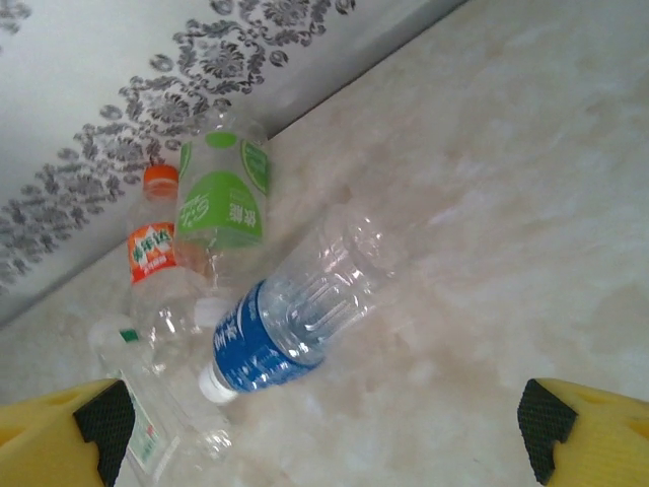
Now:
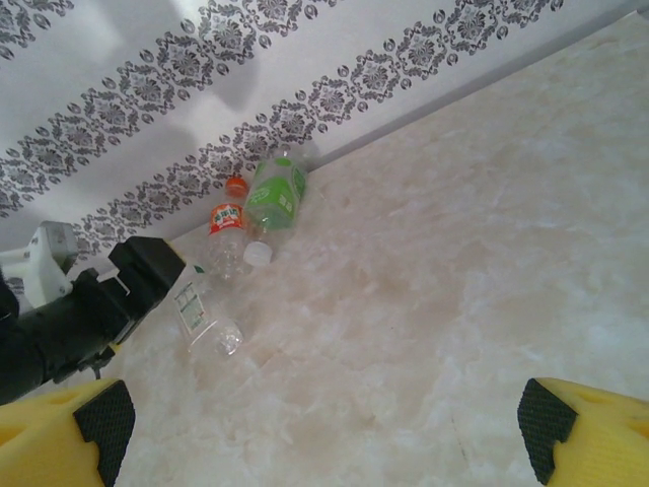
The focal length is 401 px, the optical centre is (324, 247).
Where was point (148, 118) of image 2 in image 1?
out of view
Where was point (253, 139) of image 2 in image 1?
[160, 102]
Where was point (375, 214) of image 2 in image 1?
[404, 220]
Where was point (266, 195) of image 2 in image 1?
[204, 211]
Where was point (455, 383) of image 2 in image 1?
out of view
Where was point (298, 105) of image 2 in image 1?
[223, 24]
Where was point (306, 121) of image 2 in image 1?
[246, 52]
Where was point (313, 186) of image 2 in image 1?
[283, 164]
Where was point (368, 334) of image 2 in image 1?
[433, 467]
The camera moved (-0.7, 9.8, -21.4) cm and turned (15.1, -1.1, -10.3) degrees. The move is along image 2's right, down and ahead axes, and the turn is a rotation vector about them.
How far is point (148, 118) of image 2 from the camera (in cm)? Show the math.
Match in image 1: out of view, so can't triangulate
Depth ≈ 49.6 cm
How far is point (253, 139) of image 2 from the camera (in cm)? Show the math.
Match in image 1: (160, 102)
Lens distortion: small
With the camera's turn undone = (160, 102) rotated by (-15.1, 1.1, 10.3) degrees = (196, 190)
Shift in x = 196 − 253 = -57 px
Pixels from centre = 196 − 324 = -128 px
Depth = (focal length × move right − pixels from centre × move ahead) ÷ shift = (401 × (-0.7) − (-128) × (-21.4)) ÷ (-57) = (-280.7 − 2739.2) ÷ (-57) = -3019.9 ÷ (-57) = 53.0 cm
